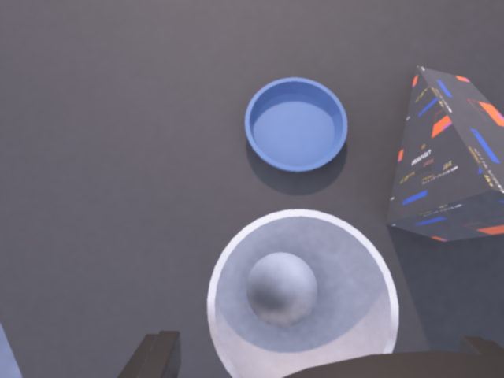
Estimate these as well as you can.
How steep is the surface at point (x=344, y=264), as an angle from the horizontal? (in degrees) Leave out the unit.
82
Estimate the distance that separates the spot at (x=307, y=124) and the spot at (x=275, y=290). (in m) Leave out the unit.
0.131
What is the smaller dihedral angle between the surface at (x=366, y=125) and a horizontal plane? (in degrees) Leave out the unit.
0
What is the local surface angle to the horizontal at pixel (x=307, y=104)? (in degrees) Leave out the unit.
0
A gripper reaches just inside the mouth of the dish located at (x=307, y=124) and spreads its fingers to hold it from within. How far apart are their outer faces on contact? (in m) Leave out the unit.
0.072
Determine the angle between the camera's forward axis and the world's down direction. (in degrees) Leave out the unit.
15
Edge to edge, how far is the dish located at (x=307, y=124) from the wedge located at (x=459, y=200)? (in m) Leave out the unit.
0.047
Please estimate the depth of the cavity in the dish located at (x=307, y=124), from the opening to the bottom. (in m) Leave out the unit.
0.012
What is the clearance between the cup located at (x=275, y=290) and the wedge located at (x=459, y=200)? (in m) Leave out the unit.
0.052
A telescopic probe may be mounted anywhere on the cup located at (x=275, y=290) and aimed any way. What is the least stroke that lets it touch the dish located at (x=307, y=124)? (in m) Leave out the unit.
0.054
